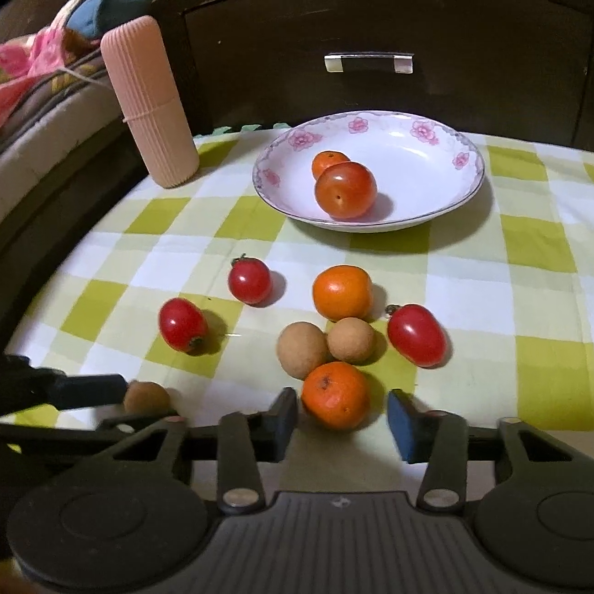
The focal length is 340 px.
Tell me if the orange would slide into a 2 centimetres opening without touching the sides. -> Nope.
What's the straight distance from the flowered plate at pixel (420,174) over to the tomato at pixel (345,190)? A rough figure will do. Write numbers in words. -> Nine centimetres.
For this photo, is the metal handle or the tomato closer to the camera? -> The tomato.
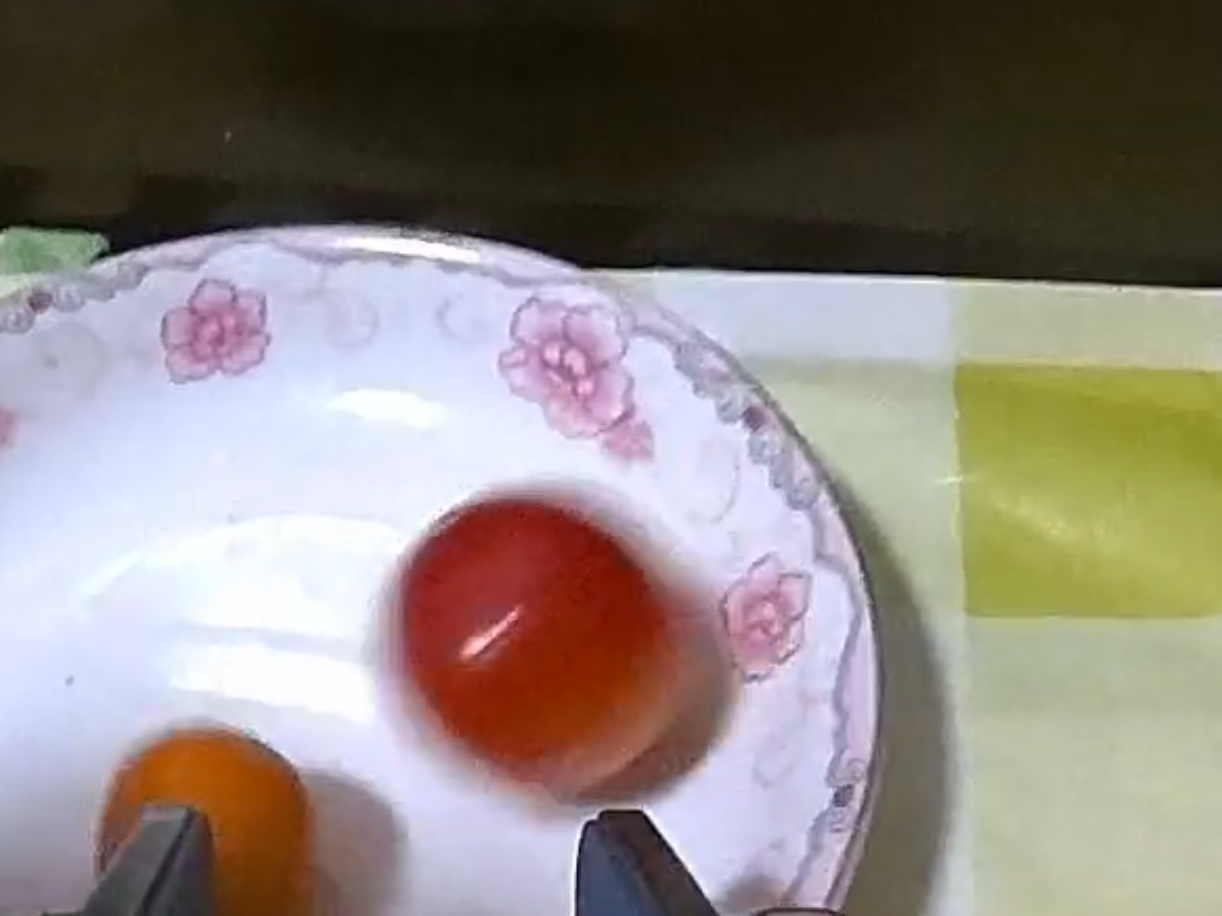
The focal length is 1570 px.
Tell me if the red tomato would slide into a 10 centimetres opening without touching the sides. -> Yep.
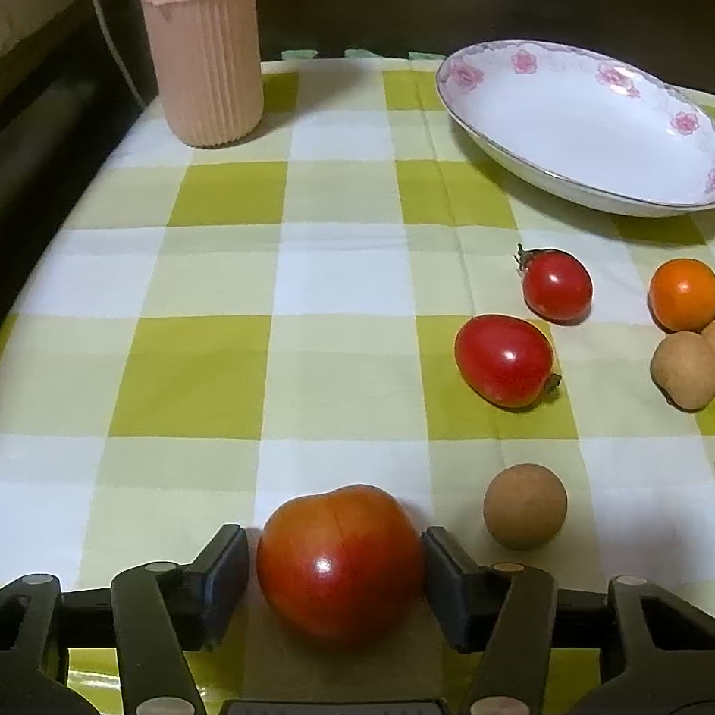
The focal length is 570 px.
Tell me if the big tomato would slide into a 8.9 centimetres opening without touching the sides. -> Yep.
